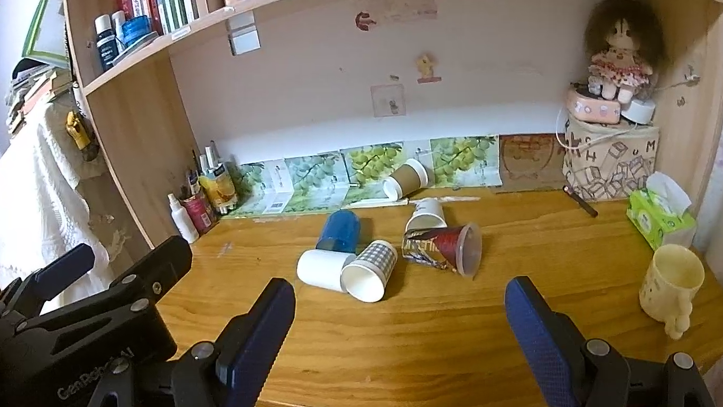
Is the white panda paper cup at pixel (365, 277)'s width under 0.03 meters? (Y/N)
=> N
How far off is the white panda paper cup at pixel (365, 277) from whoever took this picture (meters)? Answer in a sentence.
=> The camera sees the white panda paper cup at pixel (365, 277) at a depth of 0.468 meters.
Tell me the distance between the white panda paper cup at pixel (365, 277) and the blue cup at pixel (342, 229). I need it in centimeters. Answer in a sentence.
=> The direct distance between the white panda paper cup at pixel (365, 277) and the blue cup at pixel (342, 229) works out to 13.1 centimeters.
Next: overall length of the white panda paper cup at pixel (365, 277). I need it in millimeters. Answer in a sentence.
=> Tip to tip, the white panda paper cup at pixel (365, 277) measures about 98 millimeters.
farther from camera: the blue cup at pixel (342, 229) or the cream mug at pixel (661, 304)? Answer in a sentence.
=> Depth comparison of the blue cup at pixel (342, 229) and the cream mug at pixel (661, 304): the farther is the blue cup.
